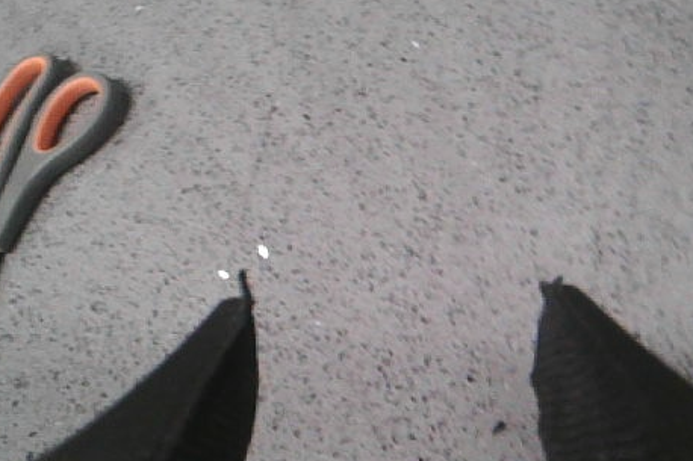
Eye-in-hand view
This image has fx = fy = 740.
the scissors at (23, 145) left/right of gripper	left
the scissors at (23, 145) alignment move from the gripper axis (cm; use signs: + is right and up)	-17.6, -5.4
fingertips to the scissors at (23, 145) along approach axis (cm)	23.5
